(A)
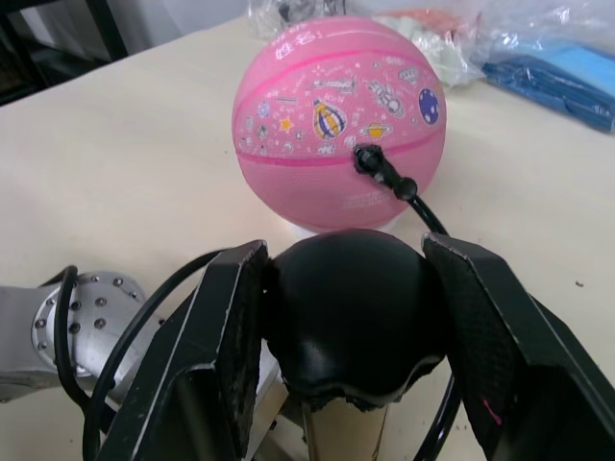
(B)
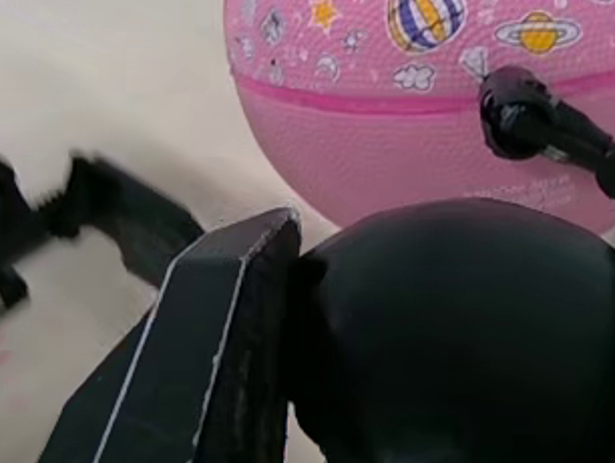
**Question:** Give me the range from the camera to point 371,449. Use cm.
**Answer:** 7.2 centimetres

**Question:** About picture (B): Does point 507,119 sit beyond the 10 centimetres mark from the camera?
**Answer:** yes

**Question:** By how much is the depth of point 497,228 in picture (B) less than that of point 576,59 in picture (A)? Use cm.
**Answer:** 38.4 centimetres

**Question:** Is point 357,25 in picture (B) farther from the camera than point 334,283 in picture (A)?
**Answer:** yes

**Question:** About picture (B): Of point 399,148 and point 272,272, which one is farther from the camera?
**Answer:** point 399,148

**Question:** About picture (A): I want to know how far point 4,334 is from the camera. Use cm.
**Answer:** 18.2 centimetres

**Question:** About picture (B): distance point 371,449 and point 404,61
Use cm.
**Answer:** 16.6 centimetres

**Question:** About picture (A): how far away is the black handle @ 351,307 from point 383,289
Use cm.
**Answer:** 0.9 centimetres

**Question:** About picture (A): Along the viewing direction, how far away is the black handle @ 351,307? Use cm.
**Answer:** 7.6 centimetres

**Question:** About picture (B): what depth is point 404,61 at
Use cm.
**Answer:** 22.1 centimetres

